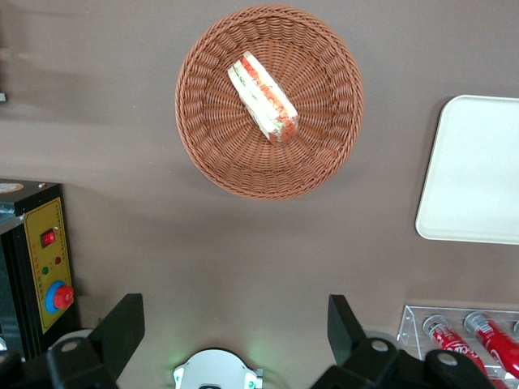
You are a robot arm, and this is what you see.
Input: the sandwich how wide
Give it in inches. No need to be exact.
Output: around 2 inches
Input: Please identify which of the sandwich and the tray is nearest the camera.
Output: the sandwich
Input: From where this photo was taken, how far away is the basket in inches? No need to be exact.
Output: around 22 inches
